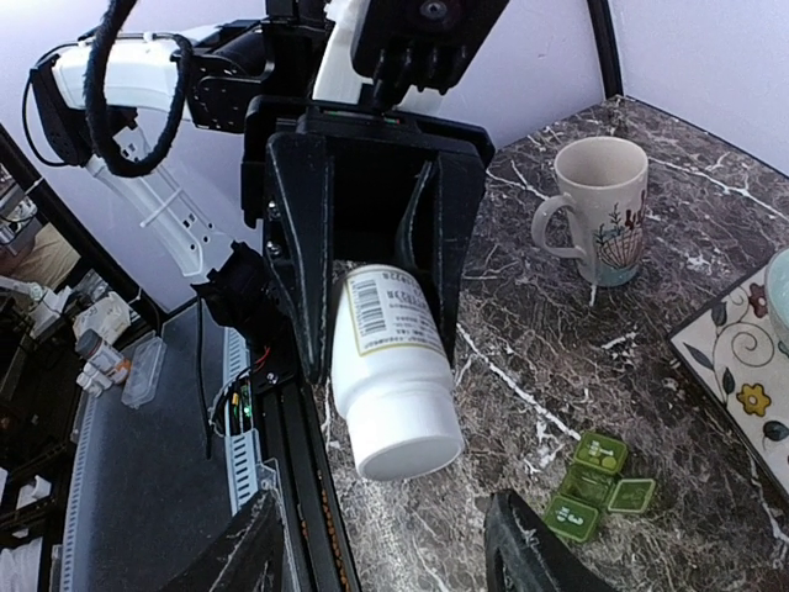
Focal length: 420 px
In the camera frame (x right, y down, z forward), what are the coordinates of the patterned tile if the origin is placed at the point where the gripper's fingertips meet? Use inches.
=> (12.7, 0.6, 7.4)
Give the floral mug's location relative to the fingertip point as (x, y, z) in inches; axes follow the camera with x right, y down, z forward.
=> (7.6, -5.1, 9.7)
